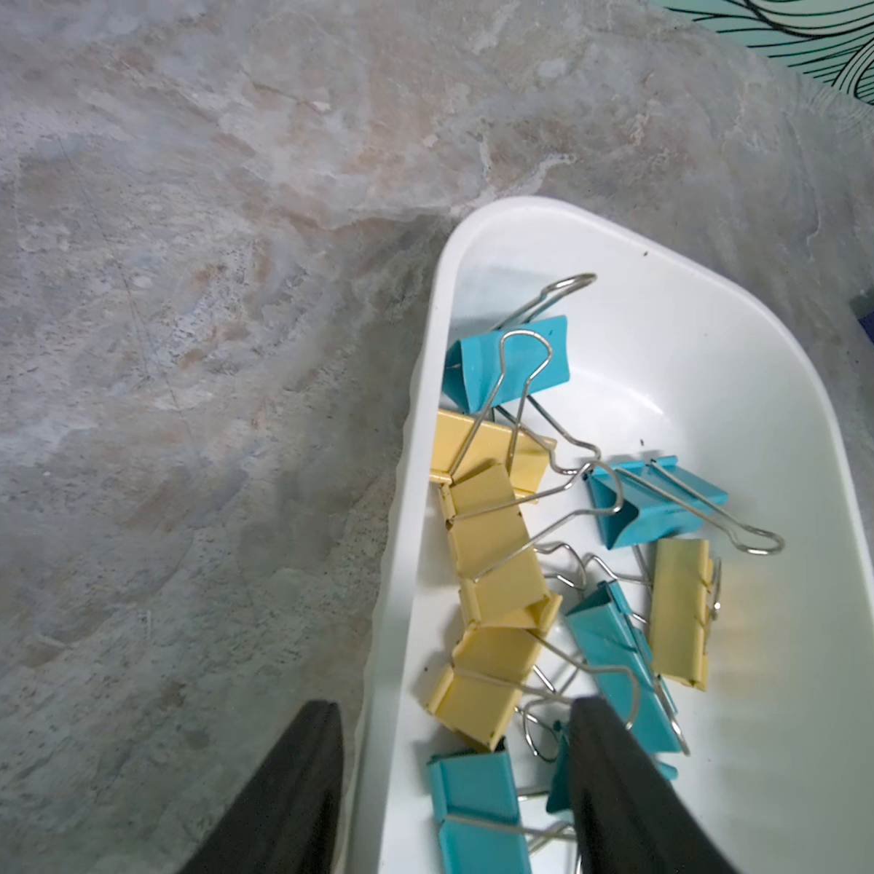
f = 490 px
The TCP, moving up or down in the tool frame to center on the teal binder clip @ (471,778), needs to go 57 mm down.
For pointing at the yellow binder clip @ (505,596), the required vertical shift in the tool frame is down.
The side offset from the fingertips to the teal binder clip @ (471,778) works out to 5 mm to the right.
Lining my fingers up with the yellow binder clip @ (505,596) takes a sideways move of 16 mm to the right.
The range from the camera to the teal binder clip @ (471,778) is 143 mm.
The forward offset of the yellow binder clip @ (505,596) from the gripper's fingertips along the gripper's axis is 56 mm.
